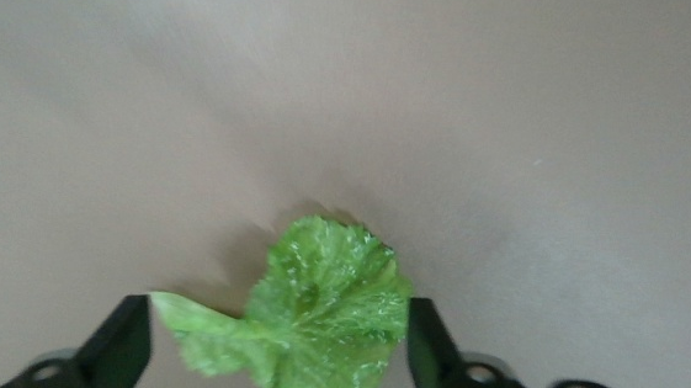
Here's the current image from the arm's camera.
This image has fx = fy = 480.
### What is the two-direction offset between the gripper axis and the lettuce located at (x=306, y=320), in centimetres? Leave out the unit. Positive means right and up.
0.9, -6.0

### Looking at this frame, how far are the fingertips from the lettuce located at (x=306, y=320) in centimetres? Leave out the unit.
14.6

